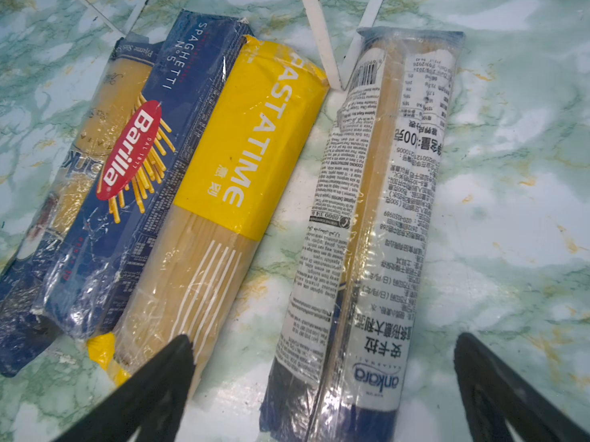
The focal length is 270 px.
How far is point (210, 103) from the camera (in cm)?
23.1
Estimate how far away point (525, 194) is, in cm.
17.7
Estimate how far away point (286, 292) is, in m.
0.20
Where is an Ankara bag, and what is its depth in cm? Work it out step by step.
Pixel: (374, 211)
Edge pixels: (308, 223), (425, 248)
Span in the image = √((425 − 308)² + (248 − 223)²) = 120 px
Actual span ≈ 7.2 cm
Distance from the camera = focal length × actual span / span in the image = 270 × 7.2 / 120 = 16.2 cm
